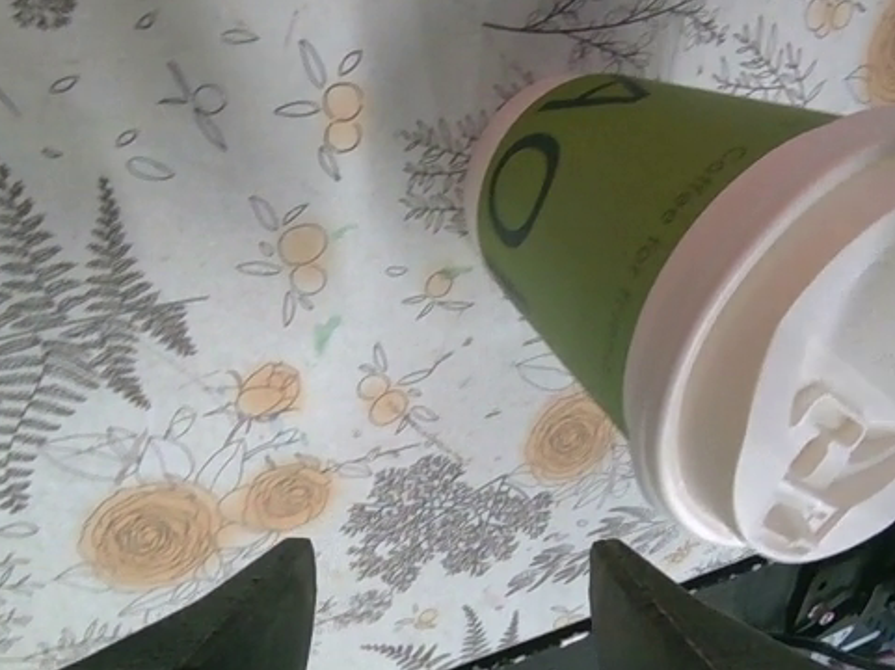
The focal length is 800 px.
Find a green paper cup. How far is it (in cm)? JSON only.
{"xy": [761, 259], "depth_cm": 12.5}
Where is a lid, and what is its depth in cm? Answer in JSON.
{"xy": [832, 319], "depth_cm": 13.1}
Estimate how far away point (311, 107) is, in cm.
19.1
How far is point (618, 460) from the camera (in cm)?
31.3
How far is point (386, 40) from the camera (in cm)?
18.9
